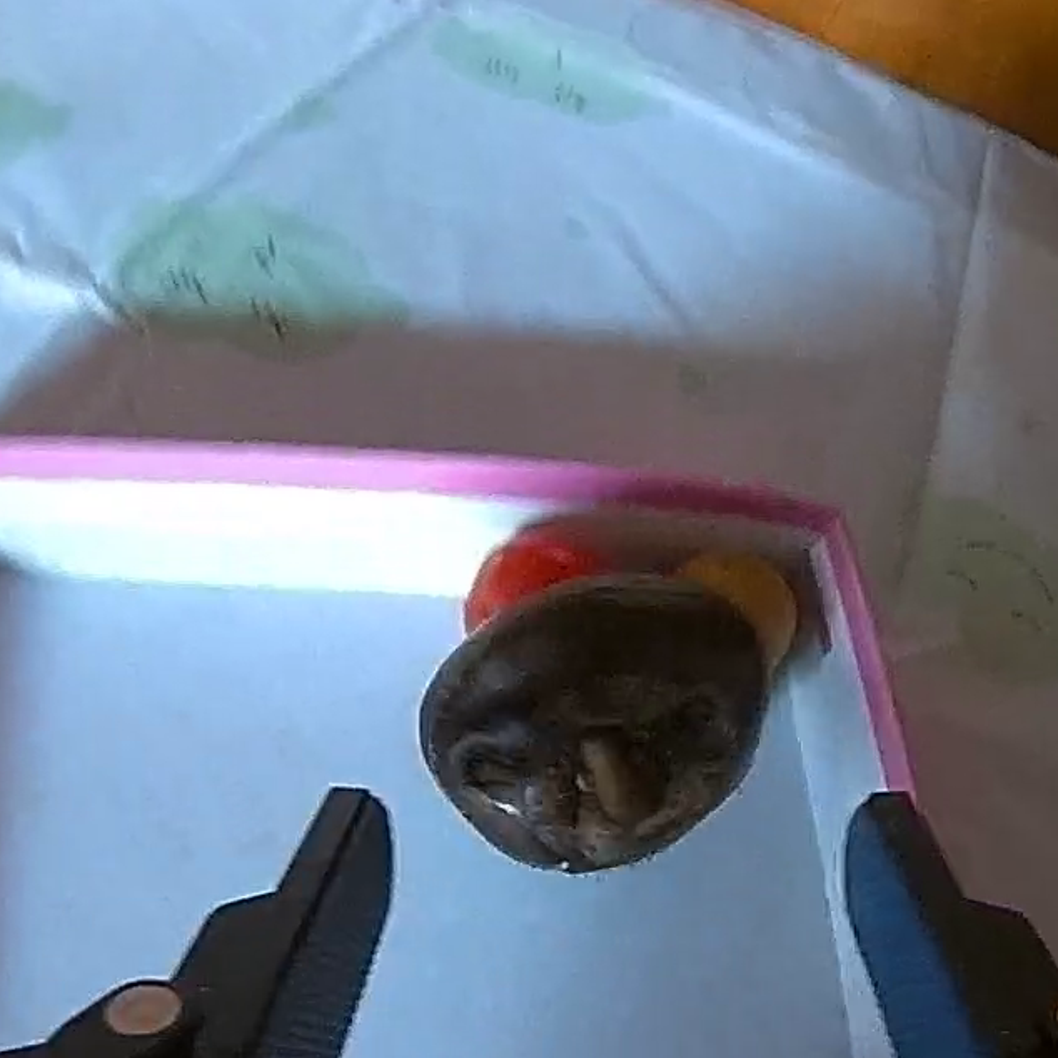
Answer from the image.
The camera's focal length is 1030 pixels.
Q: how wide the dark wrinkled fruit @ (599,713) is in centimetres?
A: about 4.7 cm
